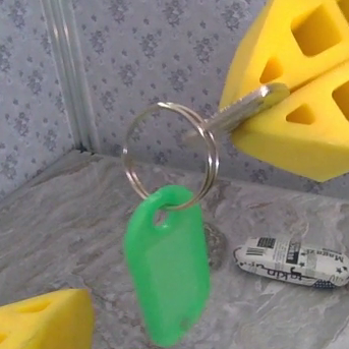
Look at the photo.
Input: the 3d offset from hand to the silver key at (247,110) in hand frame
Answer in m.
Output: 0.002 meters to the right; 0.044 meters up; 0.015 meters forward
